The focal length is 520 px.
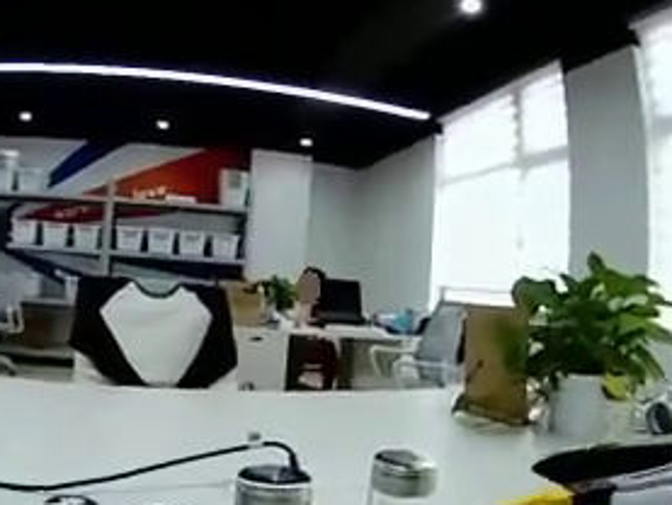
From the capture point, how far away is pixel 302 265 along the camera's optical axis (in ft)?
17.696

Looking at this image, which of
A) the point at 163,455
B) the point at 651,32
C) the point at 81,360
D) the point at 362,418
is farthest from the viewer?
the point at 651,32

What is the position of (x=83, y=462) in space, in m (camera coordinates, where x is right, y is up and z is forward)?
(-0.324, -0.274, 0.565)

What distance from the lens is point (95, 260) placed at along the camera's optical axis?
15.378 ft

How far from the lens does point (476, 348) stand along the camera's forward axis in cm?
108.8

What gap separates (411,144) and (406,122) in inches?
10.21

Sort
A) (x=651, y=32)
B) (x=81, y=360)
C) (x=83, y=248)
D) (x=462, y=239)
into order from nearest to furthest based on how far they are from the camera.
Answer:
(x=81, y=360) < (x=651, y=32) < (x=462, y=239) < (x=83, y=248)

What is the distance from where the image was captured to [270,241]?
5311mm

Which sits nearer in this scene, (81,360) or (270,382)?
(81,360)

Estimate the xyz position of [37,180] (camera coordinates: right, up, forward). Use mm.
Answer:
(-3071, 811, 4630)

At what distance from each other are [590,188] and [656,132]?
57.8 centimetres

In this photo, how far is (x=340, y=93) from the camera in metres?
3.931

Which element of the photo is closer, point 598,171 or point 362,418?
point 362,418

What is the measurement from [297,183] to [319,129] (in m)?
0.657

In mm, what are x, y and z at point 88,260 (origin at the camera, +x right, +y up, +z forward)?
(-2457, -56, 4665)

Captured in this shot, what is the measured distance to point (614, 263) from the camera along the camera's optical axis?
262.3 centimetres

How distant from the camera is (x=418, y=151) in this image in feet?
16.360

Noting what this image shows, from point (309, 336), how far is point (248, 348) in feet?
1.268

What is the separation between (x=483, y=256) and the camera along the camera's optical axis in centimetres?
390.5

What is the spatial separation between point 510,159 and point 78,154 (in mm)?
4339

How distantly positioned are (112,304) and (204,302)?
0.890ft

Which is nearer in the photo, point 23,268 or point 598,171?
point 598,171

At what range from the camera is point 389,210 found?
545.6 centimetres
